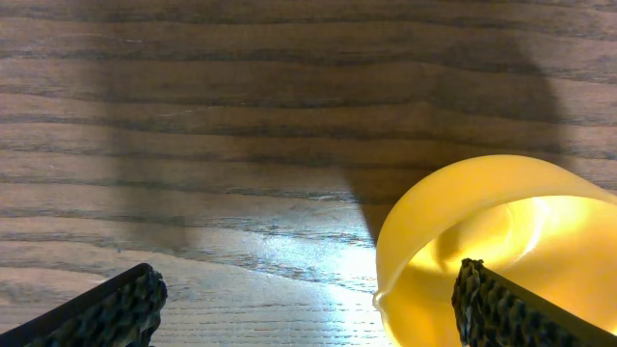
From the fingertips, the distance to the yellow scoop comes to 0.08 meters.
